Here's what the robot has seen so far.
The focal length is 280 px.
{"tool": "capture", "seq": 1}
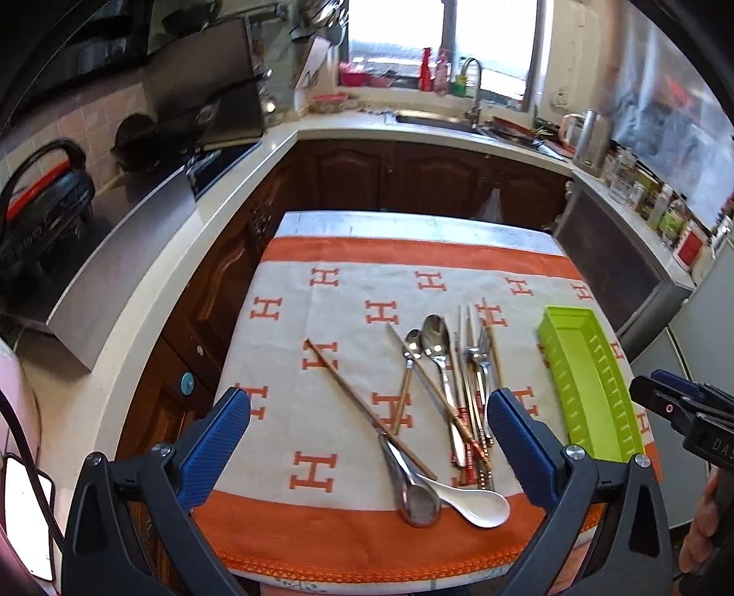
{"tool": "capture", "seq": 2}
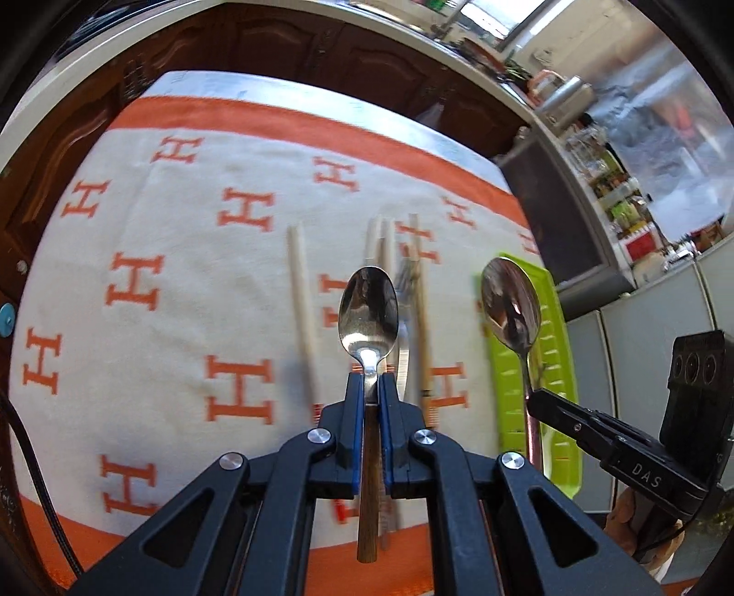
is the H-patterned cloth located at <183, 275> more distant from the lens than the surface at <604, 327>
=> no
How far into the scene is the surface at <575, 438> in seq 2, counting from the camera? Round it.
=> ~12 centimetres
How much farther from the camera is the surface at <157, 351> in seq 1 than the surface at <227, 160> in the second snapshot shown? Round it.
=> 9 centimetres
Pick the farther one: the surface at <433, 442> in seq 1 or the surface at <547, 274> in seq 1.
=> the surface at <547, 274> in seq 1
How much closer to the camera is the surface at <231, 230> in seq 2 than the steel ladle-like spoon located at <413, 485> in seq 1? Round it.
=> 4 centimetres
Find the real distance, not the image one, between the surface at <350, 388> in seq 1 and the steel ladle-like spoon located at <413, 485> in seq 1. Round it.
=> ~14 centimetres
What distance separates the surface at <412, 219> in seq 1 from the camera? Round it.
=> ~60 centimetres
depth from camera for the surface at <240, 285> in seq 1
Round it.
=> ~59 centimetres
